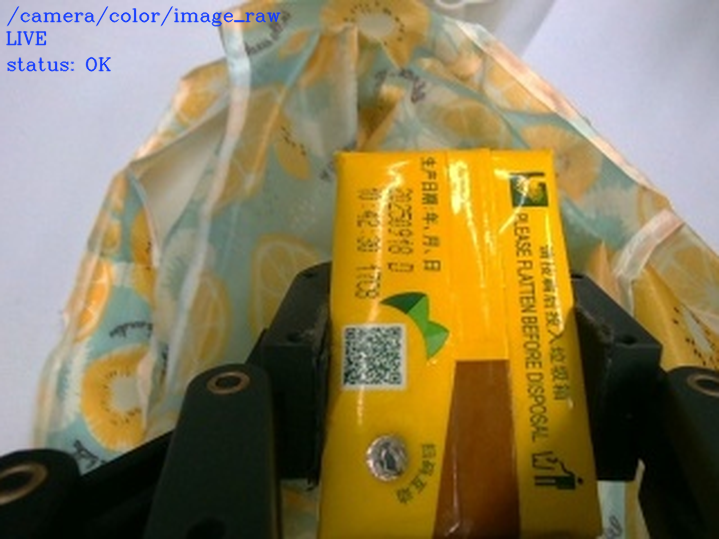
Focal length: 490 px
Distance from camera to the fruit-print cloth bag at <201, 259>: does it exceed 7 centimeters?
Yes.
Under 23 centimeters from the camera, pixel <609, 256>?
Yes.
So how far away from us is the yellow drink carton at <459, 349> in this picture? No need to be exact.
8 centimeters.
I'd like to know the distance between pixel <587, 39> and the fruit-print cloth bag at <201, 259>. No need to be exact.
24 centimeters.
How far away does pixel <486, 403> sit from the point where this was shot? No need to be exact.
8 centimeters.
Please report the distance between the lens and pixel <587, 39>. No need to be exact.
26 centimeters.
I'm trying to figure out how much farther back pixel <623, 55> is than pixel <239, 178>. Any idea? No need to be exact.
10 centimeters.
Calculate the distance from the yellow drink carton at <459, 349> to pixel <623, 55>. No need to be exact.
25 centimeters.
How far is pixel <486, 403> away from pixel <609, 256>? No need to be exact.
10 centimeters.
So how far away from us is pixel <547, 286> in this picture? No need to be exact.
8 centimeters.
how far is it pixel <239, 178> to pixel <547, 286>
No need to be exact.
10 centimeters.
